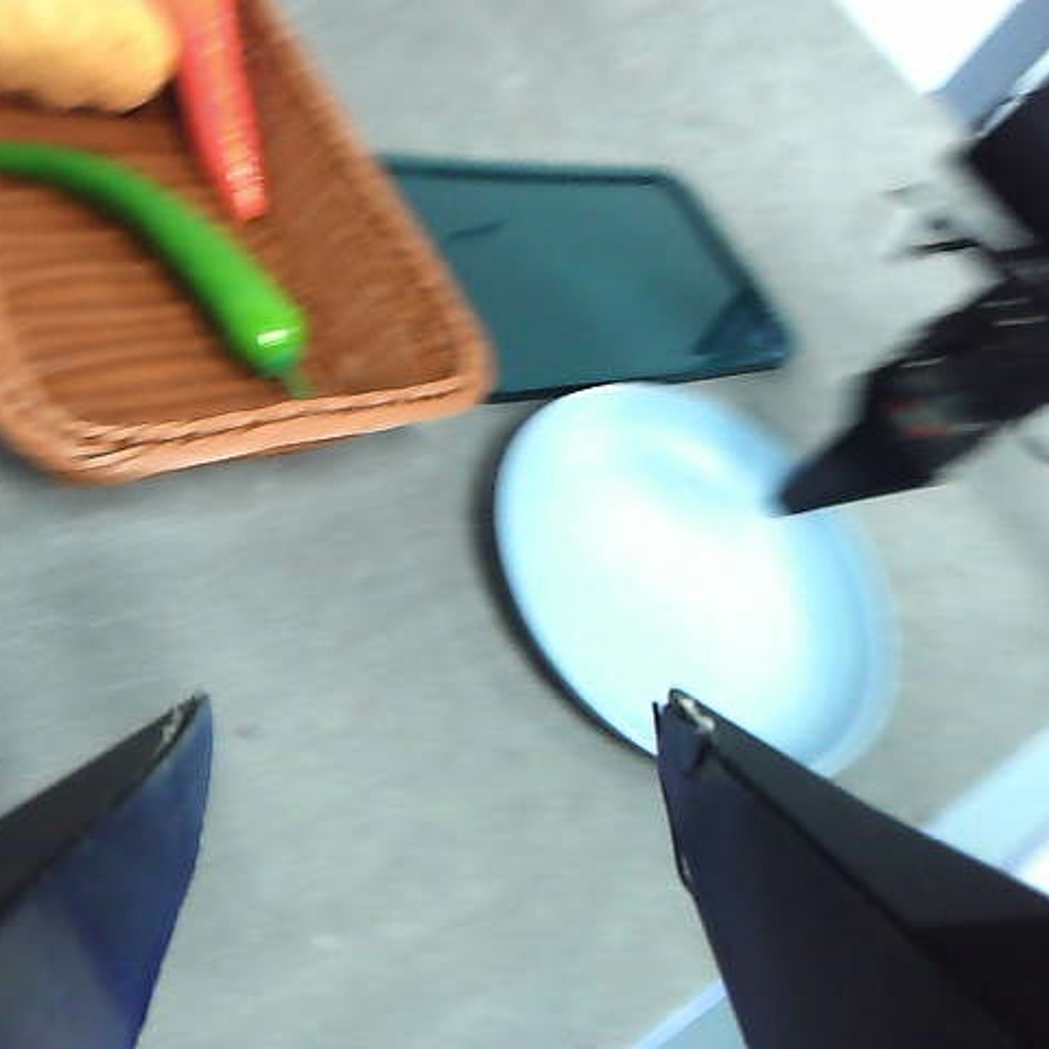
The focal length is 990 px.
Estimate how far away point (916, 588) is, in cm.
55.6
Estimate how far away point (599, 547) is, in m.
0.463
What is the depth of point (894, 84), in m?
0.966
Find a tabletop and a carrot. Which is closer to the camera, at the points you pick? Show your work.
Tabletop: at (333, 722), depth ≈ 36.1 cm
Carrot: at (228, 123), depth ≈ 44.7 cm
Compare the depths: 36.1 < 44.7
Answer: tabletop
